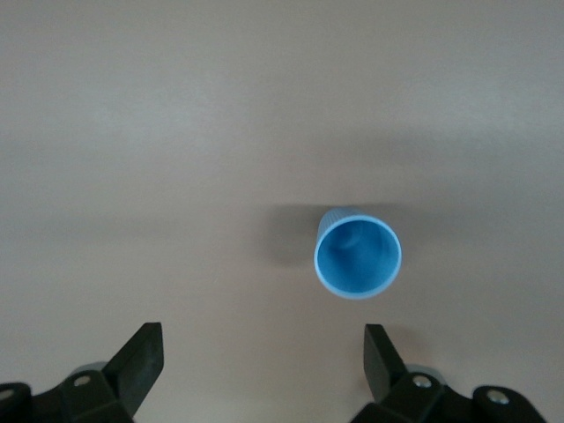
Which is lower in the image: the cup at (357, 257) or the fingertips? the fingertips
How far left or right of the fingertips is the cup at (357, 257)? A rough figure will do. 9 cm right
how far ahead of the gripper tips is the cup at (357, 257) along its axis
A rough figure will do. ~23 cm
